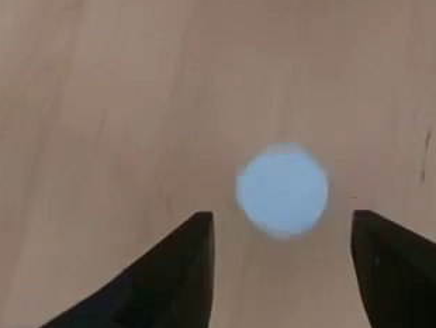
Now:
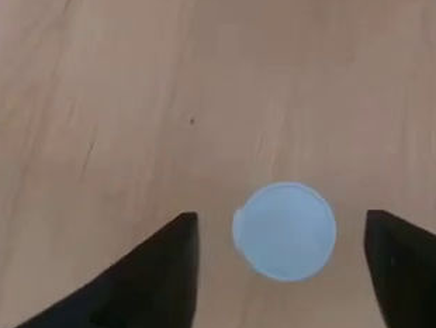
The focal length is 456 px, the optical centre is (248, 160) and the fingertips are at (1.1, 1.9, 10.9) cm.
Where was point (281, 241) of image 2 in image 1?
[280, 200]
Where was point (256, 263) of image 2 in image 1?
[256, 218]
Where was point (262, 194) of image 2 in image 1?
[262, 159]
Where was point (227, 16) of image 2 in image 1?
[229, 4]
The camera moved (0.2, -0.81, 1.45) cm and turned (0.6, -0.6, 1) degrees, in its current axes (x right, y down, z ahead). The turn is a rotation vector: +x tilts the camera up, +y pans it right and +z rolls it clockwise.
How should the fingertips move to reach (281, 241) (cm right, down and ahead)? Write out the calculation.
Same point in image 1: (280, 200)
Lens distortion: small
Corrected for the turn = (280, 200) rotated by (-0.6, 0.6, -1) degrees = (286, 204)
Shift in y = 204 - 241 = -37 px
Pixels from centre = 204 - 160 = 44 px
Depth = (focal length × move down - pixels from centre × move ahead) / shift = (456 × (-0.81) - 44 × 1.45) / (-37) = (-369.36 - 63.8) / (-37) = -433.16 / (-37) = 11.7 cm
Right of the camera = (x - centre x) × depth / focal length = (281 - 248) × 11.7 / 456 = 0.8 cm
Down from the camera = (y - centre y) × depth / focal length = (241 - 160) × 11.7 / 456 = 2.1 cm
From the fingertips = (right, down, depth) - fingertips = (0.8, 2.1, 11.7) - (1.1, 1.9, 10.9) = (-0.3, 0.2, 0.8) cm
Between the fingers? maybe
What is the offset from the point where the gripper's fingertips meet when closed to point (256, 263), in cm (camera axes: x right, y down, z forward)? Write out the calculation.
Same point in image 1: (256, 218)
Lens distortion: small
Corrected for the turn = (256, 218) rotated by (-0.6, 0.6, -1) degrees = (262, 223)
Shift in y = 223 - 263 = -40 px
Pixels from centre = 223 - 160 = 63 px
Depth = (focal length × move down - pixels from centre × move ahead) / shift = (456 × (-0.81) - 63 × 1.45) / (-40) = (-369.36 - 91.35) / (-40) = -460.71 / (-40) = 11.5 cm
Right of the camera = (x - centre x) × depth / focal length = (256 - 248) × 11.5 / 456 = 0.2 cm
Down from the camera = (y - centre y) × depth / focal length = (263 - 160) × 11.5 / 456 = 2.6 cm
From the fingertips = (right, down, depth) - fingertips = (0.2, 2.6, 11.5) - (1.1, 1.9, 10.9) = (-0.9, 0.7, 0.6) cm
Between the fingers? yes
